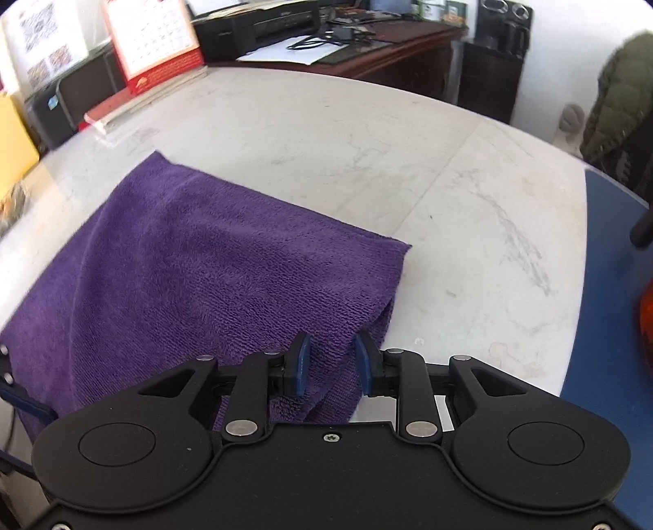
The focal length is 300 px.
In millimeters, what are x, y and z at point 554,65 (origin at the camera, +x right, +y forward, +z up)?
(1161, 993, 1054)

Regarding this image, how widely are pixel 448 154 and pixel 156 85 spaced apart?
1.904ft

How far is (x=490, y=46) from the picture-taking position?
41.39 inches

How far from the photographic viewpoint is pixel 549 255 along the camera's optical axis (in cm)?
20.2

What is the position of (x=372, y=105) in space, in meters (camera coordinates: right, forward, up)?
(0.053, 0.361, 0.214)

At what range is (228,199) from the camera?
0.25 meters

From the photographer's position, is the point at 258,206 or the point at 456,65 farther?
the point at 456,65

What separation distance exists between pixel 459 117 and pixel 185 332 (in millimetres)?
389

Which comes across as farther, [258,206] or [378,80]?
[378,80]

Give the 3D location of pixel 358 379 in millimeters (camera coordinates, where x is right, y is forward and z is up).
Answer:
(14, 150, -58)

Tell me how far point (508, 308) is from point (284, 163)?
0.774 feet

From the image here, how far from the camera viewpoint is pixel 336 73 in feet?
1.85

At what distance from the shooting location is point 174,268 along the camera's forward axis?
0.691 ft

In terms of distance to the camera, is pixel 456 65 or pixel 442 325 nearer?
pixel 442 325

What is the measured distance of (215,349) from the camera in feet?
0.56

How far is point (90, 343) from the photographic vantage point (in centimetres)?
16.8

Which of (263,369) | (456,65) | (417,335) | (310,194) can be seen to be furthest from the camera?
(456,65)

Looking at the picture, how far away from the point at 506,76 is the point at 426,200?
4.613 ft

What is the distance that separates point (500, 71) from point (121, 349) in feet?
5.37

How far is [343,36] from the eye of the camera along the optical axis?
26.38 inches

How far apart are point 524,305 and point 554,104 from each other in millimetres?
1707

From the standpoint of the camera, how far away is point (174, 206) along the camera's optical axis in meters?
0.26

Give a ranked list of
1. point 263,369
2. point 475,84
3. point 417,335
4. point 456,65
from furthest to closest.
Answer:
point 456,65 → point 475,84 → point 417,335 → point 263,369
